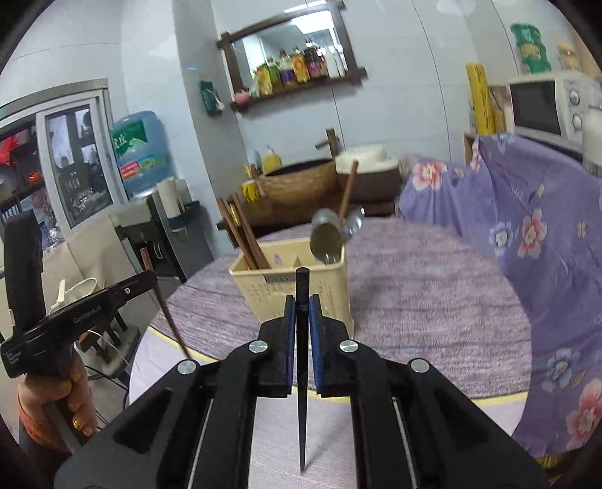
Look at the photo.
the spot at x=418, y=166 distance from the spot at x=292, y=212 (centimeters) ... 52.7
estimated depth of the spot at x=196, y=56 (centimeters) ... 83.7
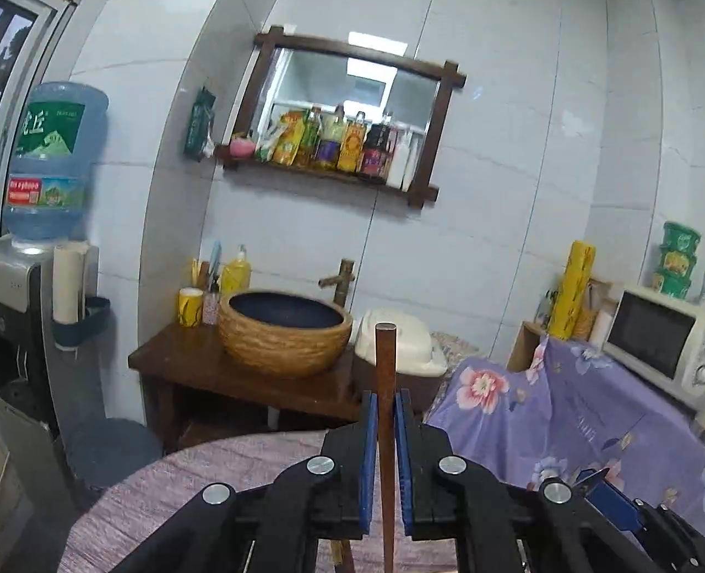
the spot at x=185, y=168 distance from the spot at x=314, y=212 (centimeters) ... 46.8
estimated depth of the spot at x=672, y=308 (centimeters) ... 60.9
